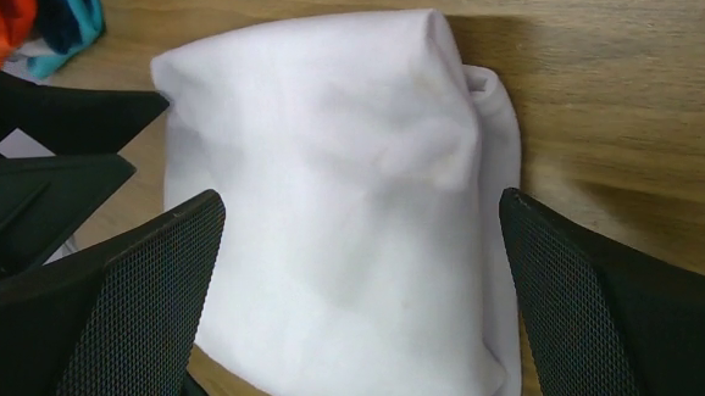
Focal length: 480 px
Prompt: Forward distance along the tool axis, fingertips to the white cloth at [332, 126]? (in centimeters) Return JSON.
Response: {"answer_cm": 5}

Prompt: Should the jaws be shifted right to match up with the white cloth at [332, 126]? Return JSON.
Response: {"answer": false}

